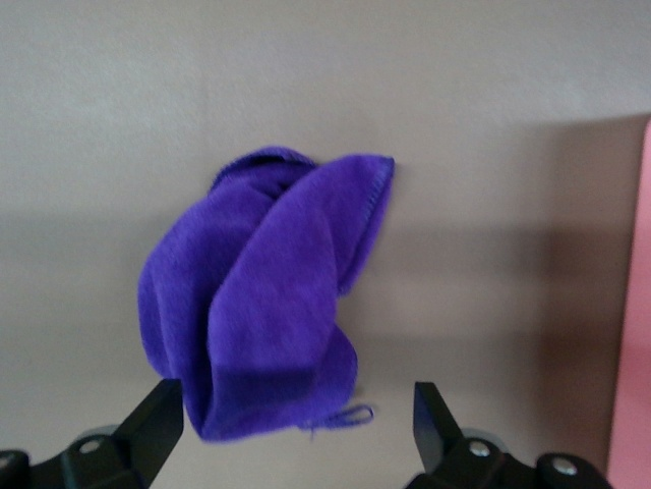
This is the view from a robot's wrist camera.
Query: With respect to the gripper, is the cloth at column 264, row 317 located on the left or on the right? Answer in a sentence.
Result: With the gripper as reference, the cloth at column 264, row 317 sits to the left.
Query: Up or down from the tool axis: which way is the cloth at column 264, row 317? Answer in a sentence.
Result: In the tool frame, pointing straight at the cloth at column 264, row 317 requires the gripper to move up.
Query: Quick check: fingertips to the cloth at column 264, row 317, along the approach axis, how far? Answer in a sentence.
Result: Along the tool axis, the cloth at column 264, row 317 sits beyond the tool tip by 10mm.
